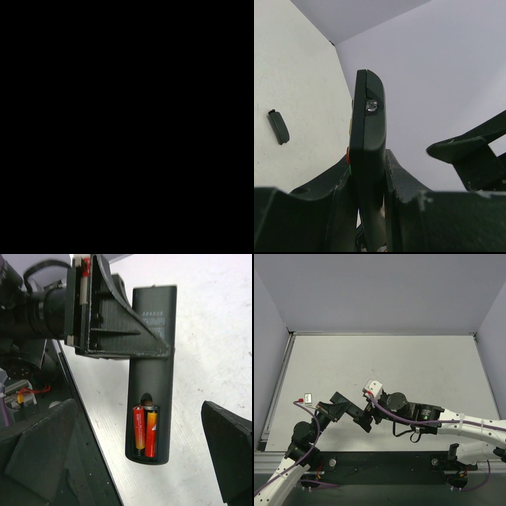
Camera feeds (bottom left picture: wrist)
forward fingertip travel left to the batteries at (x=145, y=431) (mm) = 11
